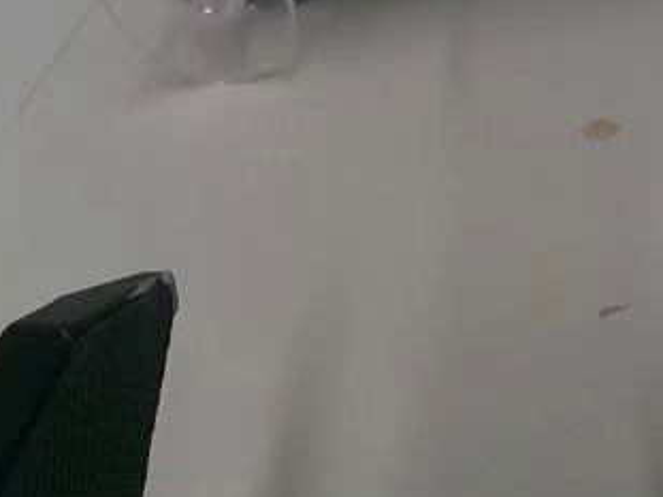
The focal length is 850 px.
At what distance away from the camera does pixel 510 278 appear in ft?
0.707

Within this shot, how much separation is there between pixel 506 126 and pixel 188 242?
0.344 ft

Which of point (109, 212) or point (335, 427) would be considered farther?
point (109, 212)

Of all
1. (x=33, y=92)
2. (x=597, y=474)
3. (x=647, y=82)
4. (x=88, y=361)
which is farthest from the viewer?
(x=33, y=92)

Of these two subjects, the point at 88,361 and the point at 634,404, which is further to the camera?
the point at 634,404

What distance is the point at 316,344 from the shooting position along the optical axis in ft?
0.740

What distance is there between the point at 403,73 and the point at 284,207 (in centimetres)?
6.4

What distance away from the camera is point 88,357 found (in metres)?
0.079

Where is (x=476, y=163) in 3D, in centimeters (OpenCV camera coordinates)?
(4.3, -2.5, 24.6)

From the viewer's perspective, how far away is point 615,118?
0.237 m

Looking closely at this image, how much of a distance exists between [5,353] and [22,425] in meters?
0.012

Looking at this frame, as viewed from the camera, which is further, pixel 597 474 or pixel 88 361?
pixel 597 474

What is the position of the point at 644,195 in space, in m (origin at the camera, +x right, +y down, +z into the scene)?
(0.083, -0.014, 0.216)

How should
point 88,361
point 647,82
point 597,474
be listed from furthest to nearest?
point 647,82
point 597,474
point 88,361

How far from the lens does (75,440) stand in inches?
2.98

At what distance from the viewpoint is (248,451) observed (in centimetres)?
21.2

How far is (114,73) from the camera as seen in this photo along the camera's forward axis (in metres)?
0.351

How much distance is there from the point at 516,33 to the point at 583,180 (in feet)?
0.238

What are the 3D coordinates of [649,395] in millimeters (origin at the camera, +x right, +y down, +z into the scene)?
(70, 32, 181)

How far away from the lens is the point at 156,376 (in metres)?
0.100

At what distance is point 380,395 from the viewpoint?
20.8 cm

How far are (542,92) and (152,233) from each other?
5.19 inches

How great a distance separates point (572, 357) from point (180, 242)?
0.131 meters
